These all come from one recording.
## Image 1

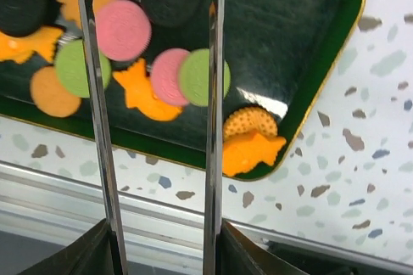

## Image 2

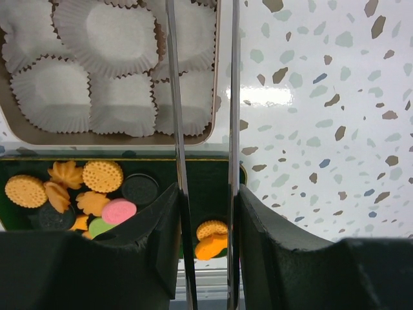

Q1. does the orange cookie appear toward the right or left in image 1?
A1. Left.

